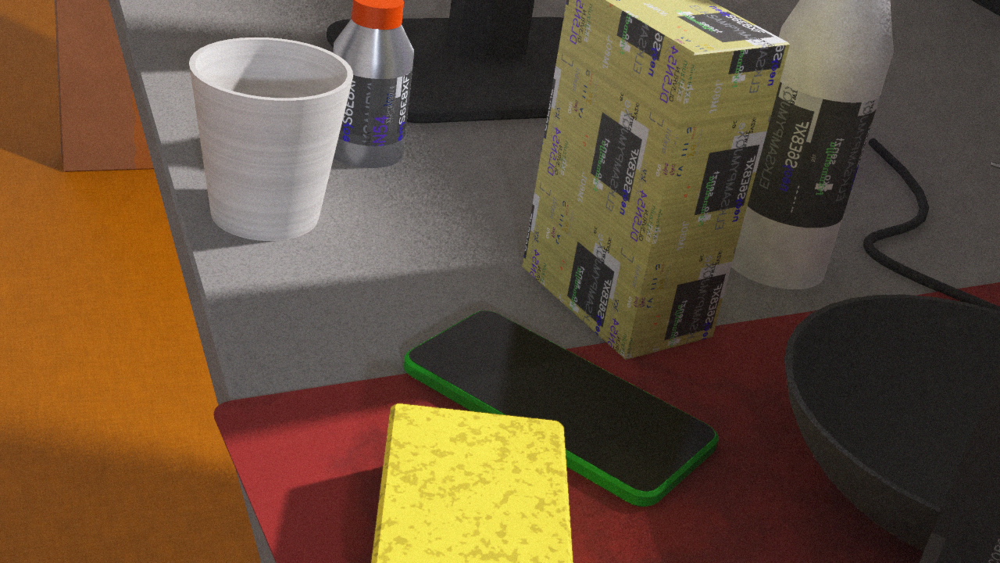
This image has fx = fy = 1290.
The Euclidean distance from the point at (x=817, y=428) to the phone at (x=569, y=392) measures 0.123 m.
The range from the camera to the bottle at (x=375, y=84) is 0.761 m.
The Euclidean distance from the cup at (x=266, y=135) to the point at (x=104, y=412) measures 1.340 m.
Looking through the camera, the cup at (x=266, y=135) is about 0.654 m away.
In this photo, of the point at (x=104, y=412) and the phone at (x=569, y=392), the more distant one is the point at (x=104, y=412).
